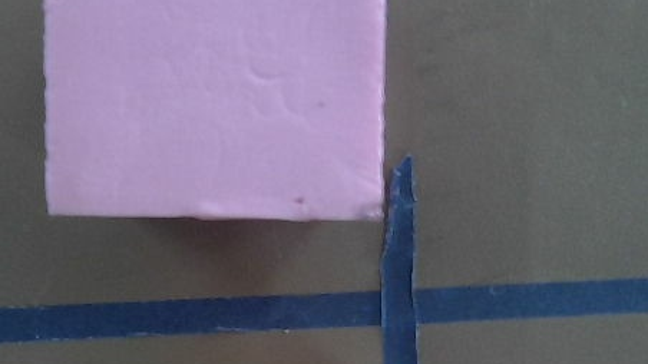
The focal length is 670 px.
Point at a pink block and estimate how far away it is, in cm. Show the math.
Position in the image: (214, 65)
Endpoints: (45, 52), (383, 54)
Span in the image = sqrt((383 - 45)^2 + (54 - 52)^2) = 338 px
Real span: about 6.0 cm
Depth = focal length * real span / span in the image = 670 * 6.0 / 338 = 11.9 cm
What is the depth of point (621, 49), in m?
0.18
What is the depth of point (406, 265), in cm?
18.1
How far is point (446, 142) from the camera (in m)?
0.18
